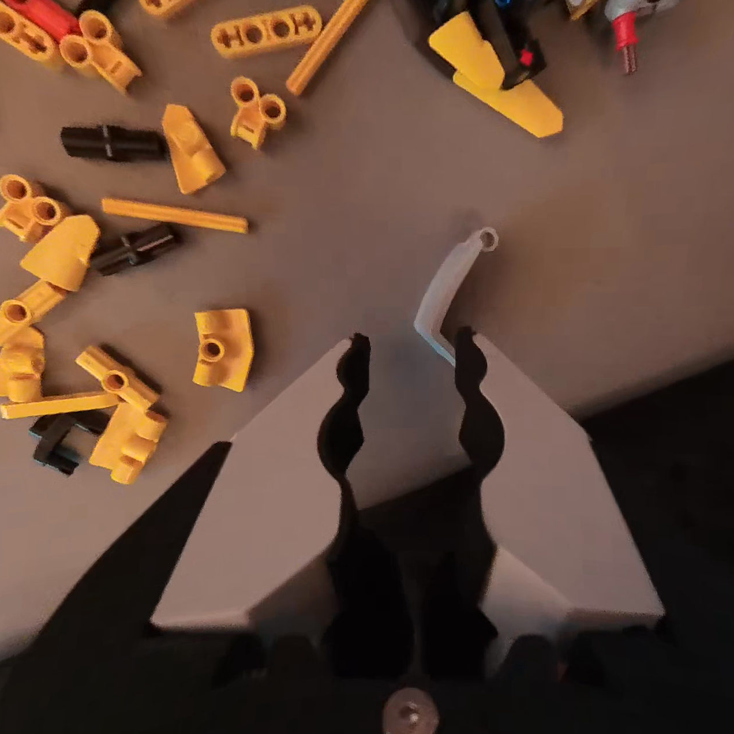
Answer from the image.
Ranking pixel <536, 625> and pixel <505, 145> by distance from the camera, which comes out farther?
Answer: Pixel <505, 145>
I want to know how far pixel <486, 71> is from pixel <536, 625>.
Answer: 147 mm
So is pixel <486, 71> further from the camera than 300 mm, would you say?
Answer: No
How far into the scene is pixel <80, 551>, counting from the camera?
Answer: 170 mm
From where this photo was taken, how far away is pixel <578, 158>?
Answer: 164 mm
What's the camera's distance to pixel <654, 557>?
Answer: 65 mm
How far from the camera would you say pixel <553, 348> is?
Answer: 177 mm
